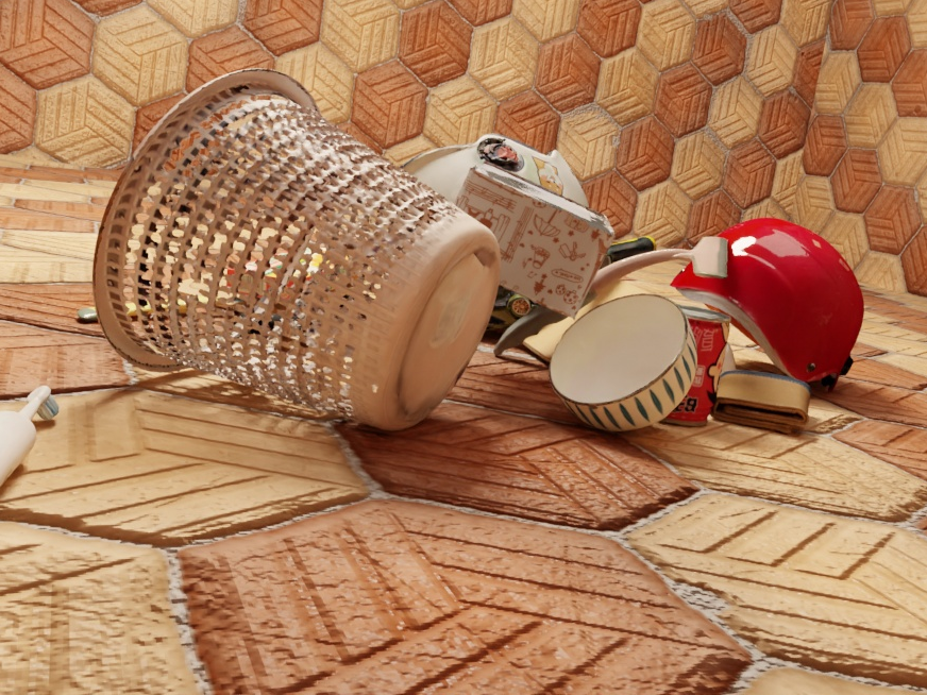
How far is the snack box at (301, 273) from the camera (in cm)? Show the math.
Edge pixels: (220, 281), (363, 268)
Real span ≈ 14.9 cm
Apparent span = sqrt((363 - 220)^2 + (281 - 268)^2) = 144 px
Focal length ≈ 980 px
Distance from the camera = focal length * real span / apparent span = 980 * 14.9 / 144 = 101.4 cm
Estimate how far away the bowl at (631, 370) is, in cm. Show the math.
Edge pixels: (549, 362), (697, 362)
Real span ≈ 11.6 cm
Apparent span = 697 - 549 = 148 px
Distance from the camera = focal length * real span / apparent span = 980 * 11.6 / 148 = 76.8 cm
